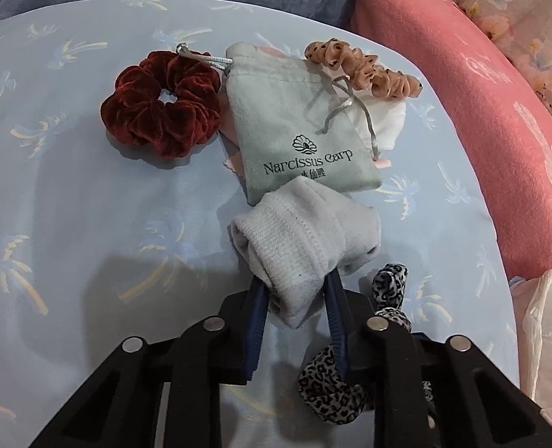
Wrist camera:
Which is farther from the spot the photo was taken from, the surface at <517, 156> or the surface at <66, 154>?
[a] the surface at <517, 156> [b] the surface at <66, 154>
a
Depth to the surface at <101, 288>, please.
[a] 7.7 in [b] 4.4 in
b
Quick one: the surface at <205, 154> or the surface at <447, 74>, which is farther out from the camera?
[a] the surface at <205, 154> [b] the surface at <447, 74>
b
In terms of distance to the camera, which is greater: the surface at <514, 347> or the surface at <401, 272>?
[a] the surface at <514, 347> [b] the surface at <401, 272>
a
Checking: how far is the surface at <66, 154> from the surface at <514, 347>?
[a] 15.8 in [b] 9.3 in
a
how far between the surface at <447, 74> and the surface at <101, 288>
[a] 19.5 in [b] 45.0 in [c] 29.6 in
a
